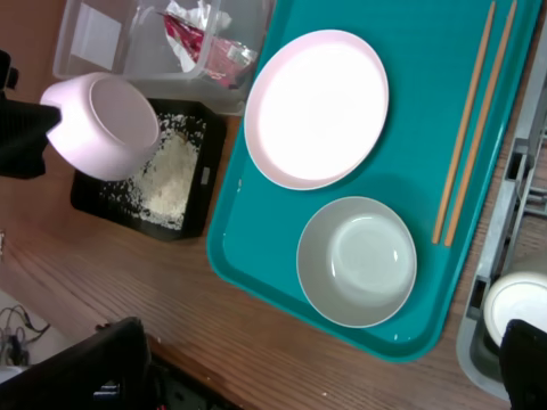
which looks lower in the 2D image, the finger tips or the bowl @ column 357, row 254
the finger tips
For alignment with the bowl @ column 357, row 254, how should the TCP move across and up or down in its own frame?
3.5 centimeters right; 13.8 centimeters down
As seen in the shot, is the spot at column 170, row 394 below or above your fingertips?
below
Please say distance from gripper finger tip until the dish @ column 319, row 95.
37.3 centimeters
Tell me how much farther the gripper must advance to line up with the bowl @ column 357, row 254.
25.8 centimeters
